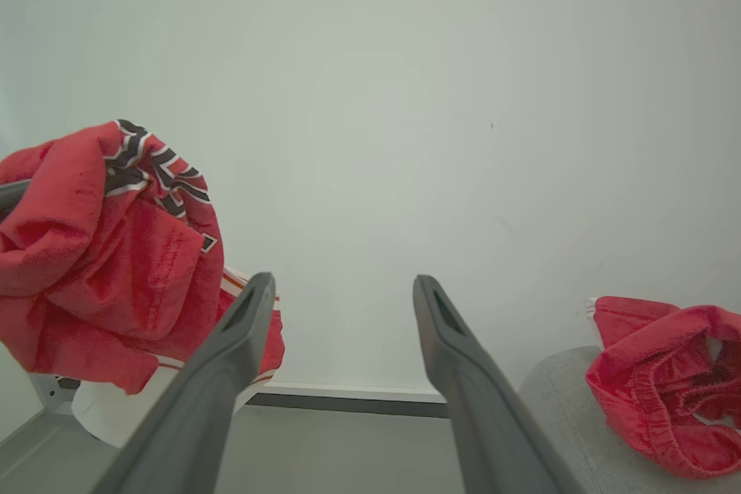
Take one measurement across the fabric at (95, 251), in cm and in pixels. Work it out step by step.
True size ≈ 12.6 cm
Endpoints: (4, 342), (186, 162)
Apparent size = sqrt((186 - 4)^2 + (342 - 162)^2) = 256 px
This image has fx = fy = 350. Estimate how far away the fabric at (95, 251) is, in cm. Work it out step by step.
Depth = focal length * true size / apparent size = 350 * 12.6 / 256 = 17.2 cm
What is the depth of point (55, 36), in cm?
65.8
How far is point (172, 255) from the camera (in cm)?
19.4
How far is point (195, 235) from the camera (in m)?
0.206
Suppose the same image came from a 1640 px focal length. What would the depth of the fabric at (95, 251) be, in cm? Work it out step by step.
Depth = focal length * true size / apparent size = 1640 * 12.6 / 256 = 80.7 cm
